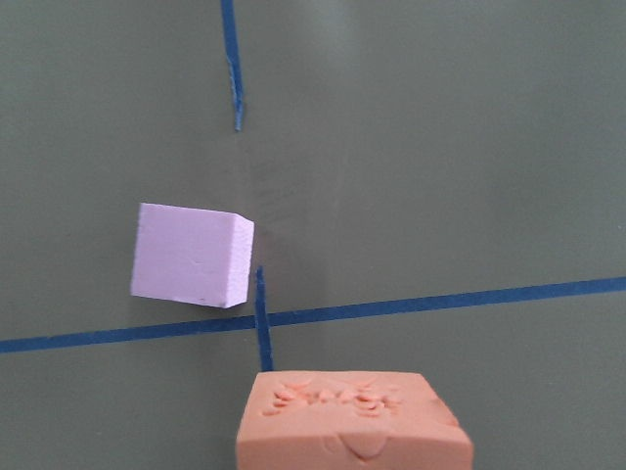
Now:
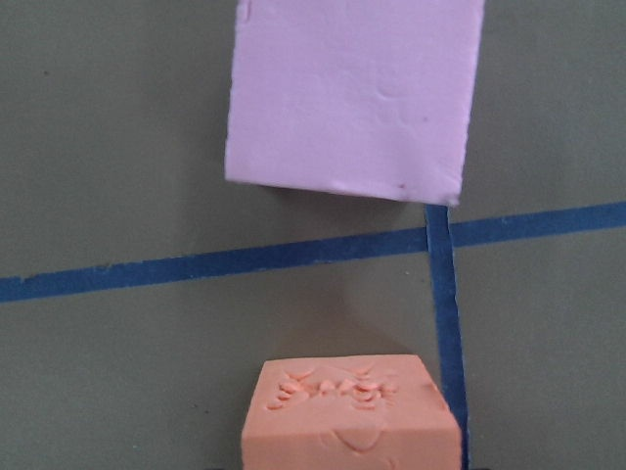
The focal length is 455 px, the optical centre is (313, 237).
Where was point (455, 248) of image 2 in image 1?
[270, 327]
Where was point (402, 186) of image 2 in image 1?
[202, 299]
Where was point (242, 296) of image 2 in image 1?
[158, 350]
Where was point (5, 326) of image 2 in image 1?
[38, 364]
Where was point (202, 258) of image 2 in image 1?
[139, 329]
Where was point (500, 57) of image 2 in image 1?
[292, 228]
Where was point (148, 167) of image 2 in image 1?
[115, 283]
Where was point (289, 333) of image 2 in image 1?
[182, 372]
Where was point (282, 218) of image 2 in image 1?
[180, 309]
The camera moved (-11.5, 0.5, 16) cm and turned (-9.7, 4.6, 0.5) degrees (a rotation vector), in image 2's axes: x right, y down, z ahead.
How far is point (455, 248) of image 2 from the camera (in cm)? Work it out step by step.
Match in image 1: (270, 327)
Lens distortion: small
Without the rotation = (270, 327) rotated by (9.7, -4.6, -0.5) degrees = (234, 250)
Shift in x = 234 − 455 = -221 px
Pixels from centre = 234 − 313 = -79 px
Depth = (focal length × move right − pixels from centre × move ahead) / shift = (455 × (-11.5) − (-79) × 16) / (-221) = (-5232.5 − (-1264)) / (-221) = -3968.5 / (-221) = 18.0 cm
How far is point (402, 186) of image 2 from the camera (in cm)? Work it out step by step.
Match in image 1: (202, 299)
Lens distortion: small
Without the rotation = (202, 299) rotated by (9.7, -4.6, -0.5) degrees = (164, 223)
Shift in x = 164 − 402 = -238 px
Pixels from centre = 164 − 313 = -149 px
Depth = (focal length × move right − pixels from centre × move ahead) / shift = (455 × (-11.5) − (-149) × 16) / (-238) = (-5232.5 − (-2384)) / (-238) = -2848.5 / (-238) = 12.0 cm
